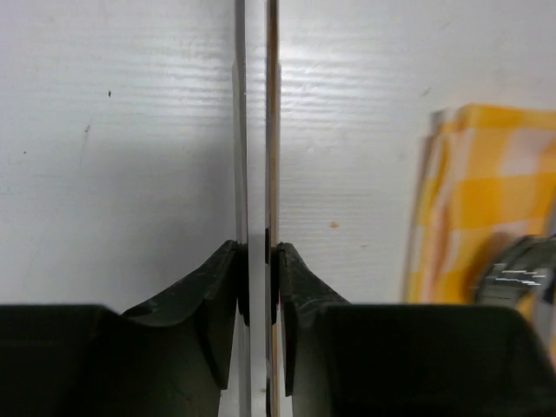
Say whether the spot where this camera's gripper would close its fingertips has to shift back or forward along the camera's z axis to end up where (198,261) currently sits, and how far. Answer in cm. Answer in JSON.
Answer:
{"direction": "forward", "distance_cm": 2.3}

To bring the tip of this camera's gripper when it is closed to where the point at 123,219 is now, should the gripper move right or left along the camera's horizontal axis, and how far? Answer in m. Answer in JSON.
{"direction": "left", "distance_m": 0.065}

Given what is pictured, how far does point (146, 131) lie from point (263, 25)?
0.072m

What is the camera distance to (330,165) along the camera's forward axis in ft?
0.563

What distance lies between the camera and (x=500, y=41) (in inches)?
6.70

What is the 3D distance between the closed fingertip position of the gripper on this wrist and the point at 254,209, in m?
0.029

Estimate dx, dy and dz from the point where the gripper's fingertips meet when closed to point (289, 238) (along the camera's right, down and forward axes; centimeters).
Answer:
(1.5, -0.3, 2.8)

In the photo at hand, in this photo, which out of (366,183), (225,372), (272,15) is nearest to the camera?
(225,372)

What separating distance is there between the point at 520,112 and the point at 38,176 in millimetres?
233

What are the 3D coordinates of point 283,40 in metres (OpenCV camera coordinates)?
(0.006, -0.078, 0.155)

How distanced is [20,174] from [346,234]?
0.158 m

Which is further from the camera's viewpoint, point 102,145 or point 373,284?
point 373,284

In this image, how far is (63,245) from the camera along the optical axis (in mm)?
162

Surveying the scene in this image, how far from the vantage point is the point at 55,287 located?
165 millimetres

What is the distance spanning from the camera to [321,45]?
6.23 inches

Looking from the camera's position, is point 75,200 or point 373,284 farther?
point 373,284

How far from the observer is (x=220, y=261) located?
12.0 cm

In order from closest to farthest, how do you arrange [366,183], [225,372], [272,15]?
[225,372]
[272,15]
[366,183]

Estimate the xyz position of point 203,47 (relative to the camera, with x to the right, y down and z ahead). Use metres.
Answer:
(-0.030, -0.073, 0.151)

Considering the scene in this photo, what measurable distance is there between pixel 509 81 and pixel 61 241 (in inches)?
9.42

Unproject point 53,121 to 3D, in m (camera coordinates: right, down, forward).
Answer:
(-0.096, -0.040, 0.149)

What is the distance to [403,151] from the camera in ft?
0.576

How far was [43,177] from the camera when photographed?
15.3 centimetres

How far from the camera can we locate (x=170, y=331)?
58 millimetres

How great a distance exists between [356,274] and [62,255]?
0.150m

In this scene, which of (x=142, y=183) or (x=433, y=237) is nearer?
(x=142, y=183)

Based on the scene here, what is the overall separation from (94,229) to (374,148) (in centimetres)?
14.3
